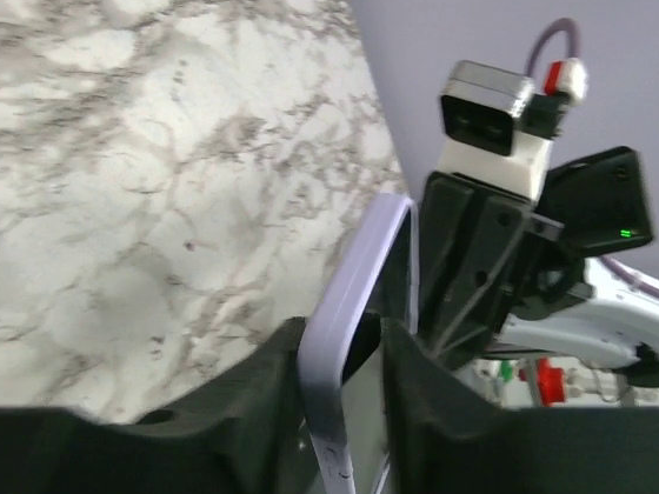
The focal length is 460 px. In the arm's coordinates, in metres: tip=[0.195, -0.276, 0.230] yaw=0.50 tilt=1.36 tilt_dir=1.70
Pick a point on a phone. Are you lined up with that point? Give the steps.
Phone: at (326, 348)
Spot straight below the gripper: (18, 360)
Offset right in the image ≈ -0.031 m (measured parallel to the ground, though from here the point appears right of the landing spot)
Offset up in the image ≈ -0.011 m (measured parallel to the ground, though from here the point appears above the landing spot)
Image right, in the arm's axes = (cos(yaw), sin(yaw)) = (cos(0.50), sin(0.50)) = (0.878, 0.479)
Image up, in the arm's axes = (-sin(yaw), cos(yaw)) = (-0.479, 0.878)
Move = offset right × image right + offset up × image up = -0.031 × (0.878, 0.479) + (-0.011) × (-0.479, 0.878) = (-0.022, -0.025) m
Goal = tip + move = (0.195, -0.276) + (-0.022, -0.025) = (0.173, -0.301) m
Distance to move = √((-0.022)² + (-0.025)²) = 0.033 m
Lined up (within 0.02 m)? 0.033 ≥ 0.02, so no
